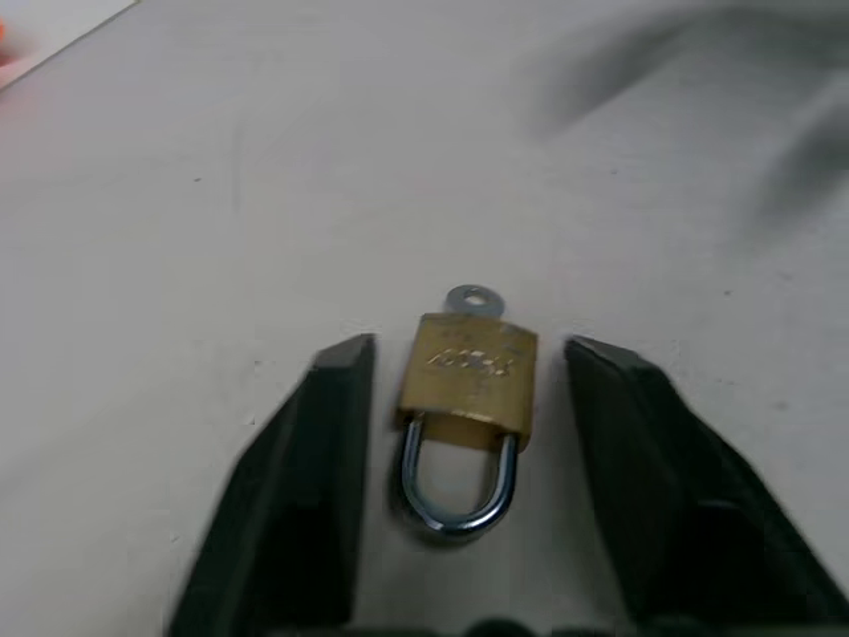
Prompt: Looking at the brass padlock at (467, 392), how wide is it?
Response: 2.3 cm

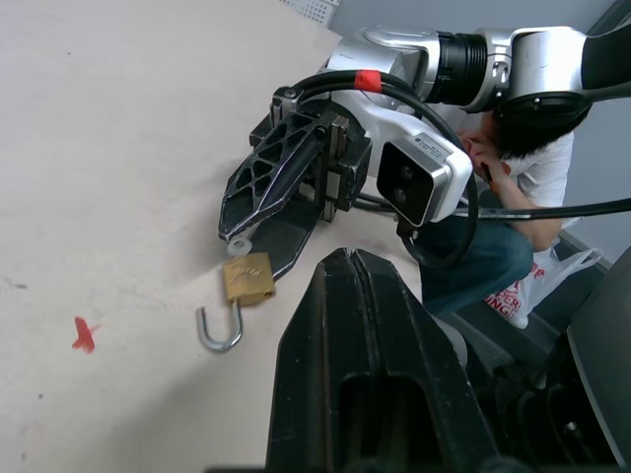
Prompt: Looking at the lock at (248, 278), how wide is it?
Response: 2.5 cm

